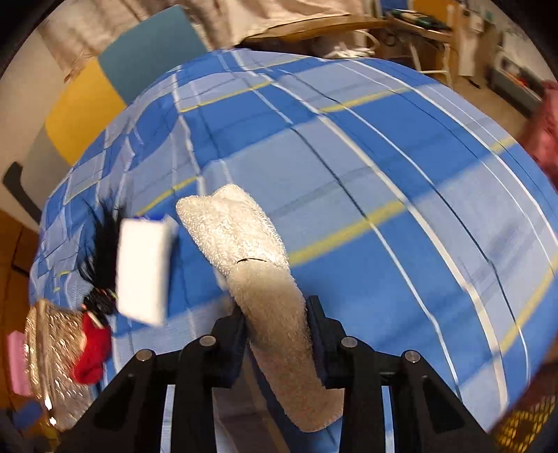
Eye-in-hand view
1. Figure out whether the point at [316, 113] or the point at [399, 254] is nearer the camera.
Of the point at [399, 254] and the point at [316, 113], the one in front from the camera's view is the point at [399, 254].
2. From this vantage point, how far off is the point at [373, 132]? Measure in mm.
Along the camera's viewing axis, the point at [373, 132] is 200 mm out.
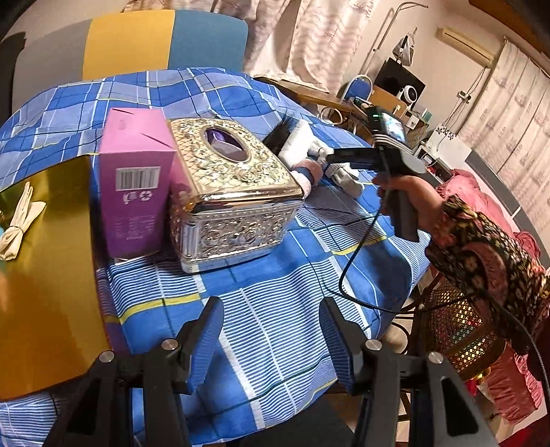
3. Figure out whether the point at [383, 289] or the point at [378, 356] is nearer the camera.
Of the point at [378, 356] and the point at [383, 289], the one in front from the camera's view is the point at [378, 356].
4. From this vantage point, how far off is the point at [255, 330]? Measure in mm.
Along the camera's viewing axis, the point at [255, 330] is 193 mm out.
